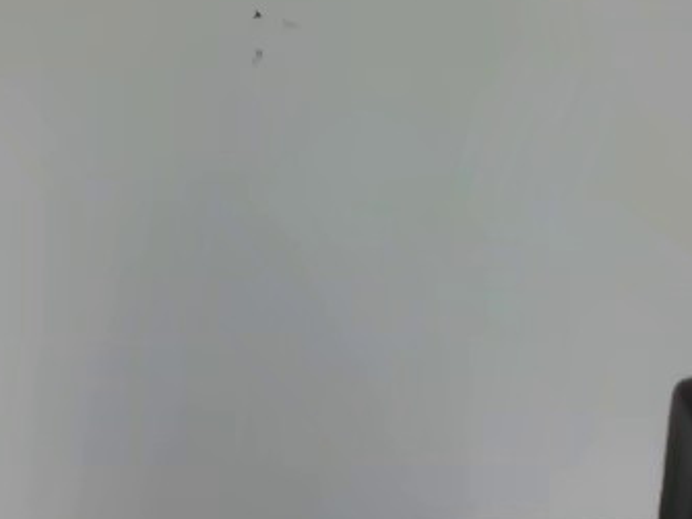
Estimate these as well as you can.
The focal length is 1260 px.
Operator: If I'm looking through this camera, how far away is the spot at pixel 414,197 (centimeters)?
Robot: 52.8
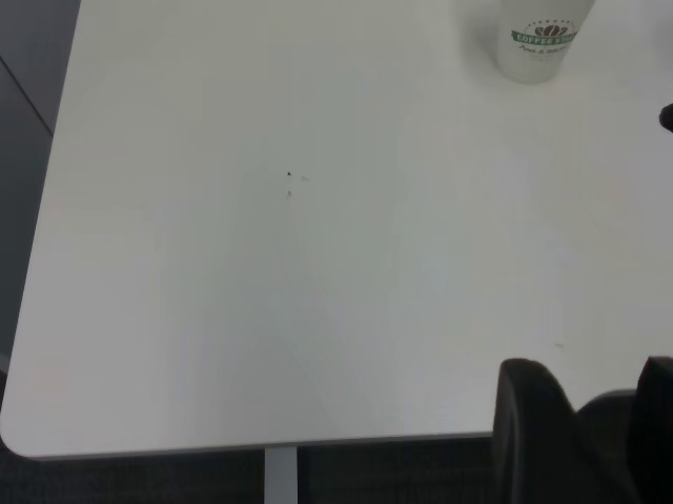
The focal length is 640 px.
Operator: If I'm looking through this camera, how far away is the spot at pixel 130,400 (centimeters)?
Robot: 48.8
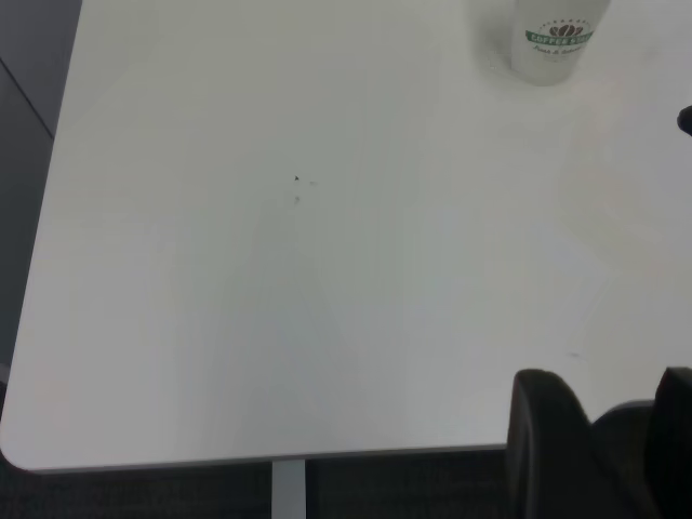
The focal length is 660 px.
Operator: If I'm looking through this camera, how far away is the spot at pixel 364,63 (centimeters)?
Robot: 62.7
